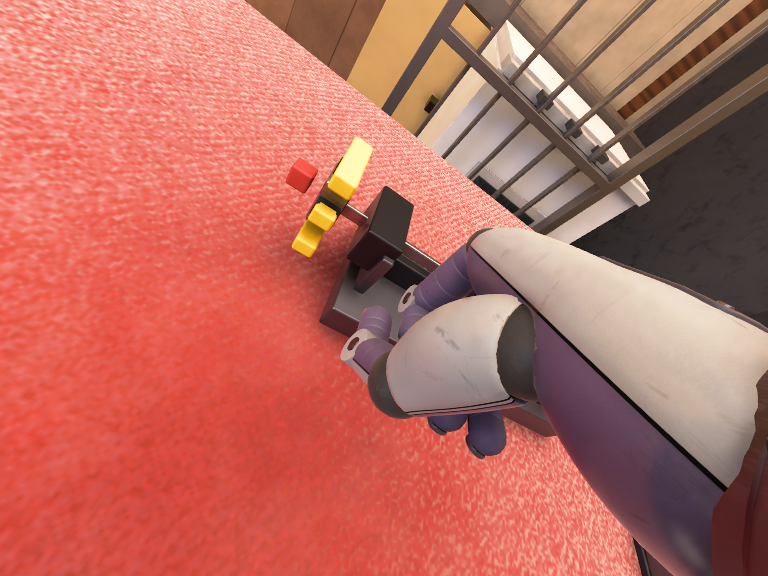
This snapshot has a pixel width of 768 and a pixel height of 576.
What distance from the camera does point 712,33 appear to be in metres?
1.269

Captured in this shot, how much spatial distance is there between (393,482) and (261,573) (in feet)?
0.314

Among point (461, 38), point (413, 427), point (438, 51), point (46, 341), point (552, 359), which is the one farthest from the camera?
point (438, 51)

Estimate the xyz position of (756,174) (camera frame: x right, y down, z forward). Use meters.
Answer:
(1.111, -0.338, 0.947)

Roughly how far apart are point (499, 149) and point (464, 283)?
0.849 m

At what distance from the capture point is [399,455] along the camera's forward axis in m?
0.244

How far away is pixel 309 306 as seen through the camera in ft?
0.862

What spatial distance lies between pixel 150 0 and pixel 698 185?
59.43 inches

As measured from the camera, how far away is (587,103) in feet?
3.822

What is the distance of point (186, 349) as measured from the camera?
0.655 feet

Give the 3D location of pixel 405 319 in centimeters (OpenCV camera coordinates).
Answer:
(1.1, 1.5, 15.6)

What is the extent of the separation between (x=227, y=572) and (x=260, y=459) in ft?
0.169

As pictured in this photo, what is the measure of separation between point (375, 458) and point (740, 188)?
1380 millimetres

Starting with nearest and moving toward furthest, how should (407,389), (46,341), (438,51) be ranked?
(407,389) → (46,341) → (438,51)

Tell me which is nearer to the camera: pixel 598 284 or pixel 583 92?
pixel 598 284

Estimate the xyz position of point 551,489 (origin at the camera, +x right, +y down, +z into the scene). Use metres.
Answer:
(0.166, 0.199, 0.314)

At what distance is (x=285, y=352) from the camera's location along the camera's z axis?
0.766 feet

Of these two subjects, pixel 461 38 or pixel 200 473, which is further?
pixel 461 38

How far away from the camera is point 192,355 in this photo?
0.656ft

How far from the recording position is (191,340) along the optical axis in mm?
204

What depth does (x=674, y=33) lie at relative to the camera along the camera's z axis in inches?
50.80

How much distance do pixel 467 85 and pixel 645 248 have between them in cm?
83.9

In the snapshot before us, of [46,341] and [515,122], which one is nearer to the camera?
[46,341]
